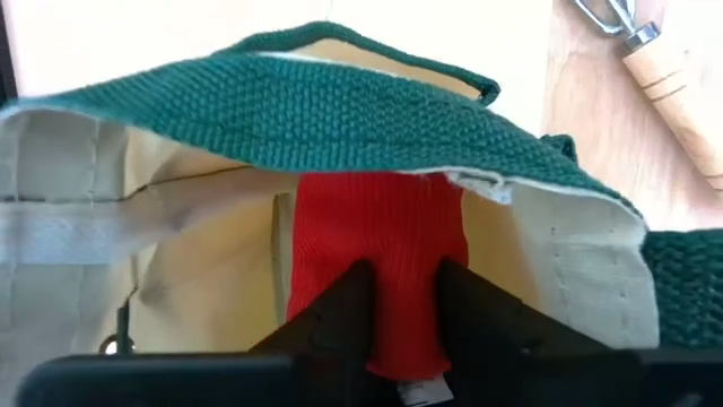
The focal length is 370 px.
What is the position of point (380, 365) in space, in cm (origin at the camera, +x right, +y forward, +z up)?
(0.4, 9.1, -3.9)

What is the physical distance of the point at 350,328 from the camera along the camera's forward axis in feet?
0.219

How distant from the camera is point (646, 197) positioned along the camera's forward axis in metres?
0.179

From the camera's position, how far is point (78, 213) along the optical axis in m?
0.092

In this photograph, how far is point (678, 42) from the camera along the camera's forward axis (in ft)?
0.537

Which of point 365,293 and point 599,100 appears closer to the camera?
point 365,293

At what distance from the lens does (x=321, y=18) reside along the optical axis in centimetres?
18.2

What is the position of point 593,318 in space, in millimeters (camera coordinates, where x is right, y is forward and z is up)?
(56, 89, -27)

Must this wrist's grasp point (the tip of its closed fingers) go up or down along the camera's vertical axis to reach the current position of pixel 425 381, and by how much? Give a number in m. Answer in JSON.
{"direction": "down", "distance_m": 0.025}

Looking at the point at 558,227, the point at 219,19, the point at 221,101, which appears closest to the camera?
the point at 221,101

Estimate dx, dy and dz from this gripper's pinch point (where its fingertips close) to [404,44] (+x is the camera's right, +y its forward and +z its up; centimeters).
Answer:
(1.0, 7.1, 9.9)

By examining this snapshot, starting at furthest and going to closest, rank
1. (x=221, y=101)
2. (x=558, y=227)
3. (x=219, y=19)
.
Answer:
(x=219, y=19)
(x=558, y=227)
(x=221, y=101)

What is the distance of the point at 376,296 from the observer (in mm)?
94

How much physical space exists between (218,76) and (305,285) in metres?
0.059

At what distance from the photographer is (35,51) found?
208 millimetres

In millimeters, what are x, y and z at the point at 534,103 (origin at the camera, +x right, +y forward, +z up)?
(83, 178, 51)

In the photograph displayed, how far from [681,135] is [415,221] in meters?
0.148

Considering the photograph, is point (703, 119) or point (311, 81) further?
point (703, 119)

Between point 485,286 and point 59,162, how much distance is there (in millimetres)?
101

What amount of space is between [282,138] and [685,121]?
181 millimetres

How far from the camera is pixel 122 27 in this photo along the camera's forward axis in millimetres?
198

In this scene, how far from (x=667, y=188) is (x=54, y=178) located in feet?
0.783

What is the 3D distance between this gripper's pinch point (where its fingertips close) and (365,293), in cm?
2.7

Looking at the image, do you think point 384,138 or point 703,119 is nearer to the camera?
point 384,138

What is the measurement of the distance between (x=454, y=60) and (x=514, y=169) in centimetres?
12.7

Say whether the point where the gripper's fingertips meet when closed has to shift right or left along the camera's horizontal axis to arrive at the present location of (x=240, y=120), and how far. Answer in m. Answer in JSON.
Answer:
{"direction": "left", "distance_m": 0.032}

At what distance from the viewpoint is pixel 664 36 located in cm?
15.8
